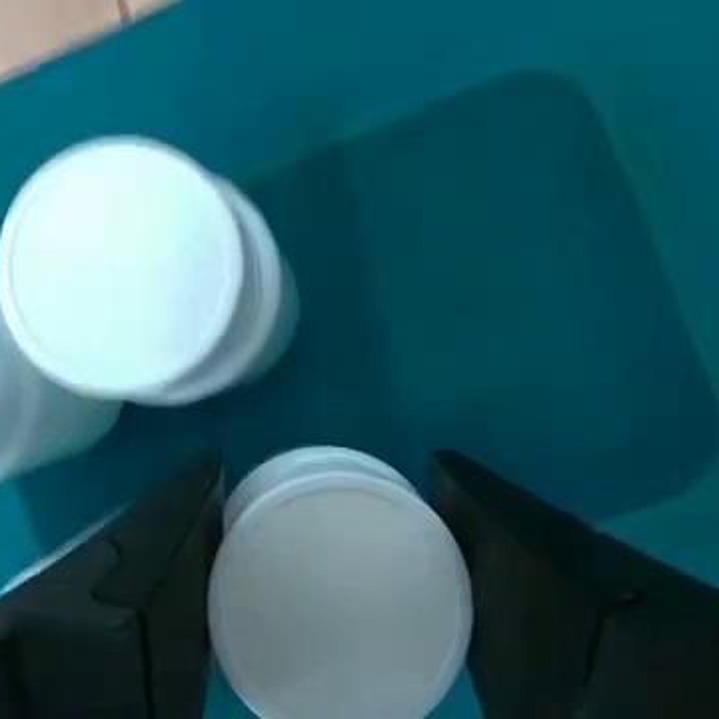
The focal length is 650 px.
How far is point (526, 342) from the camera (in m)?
0.15
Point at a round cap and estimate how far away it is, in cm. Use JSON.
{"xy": [234, 602], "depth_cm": 8.5}
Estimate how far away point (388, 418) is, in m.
0.15
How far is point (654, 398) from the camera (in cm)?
14.7
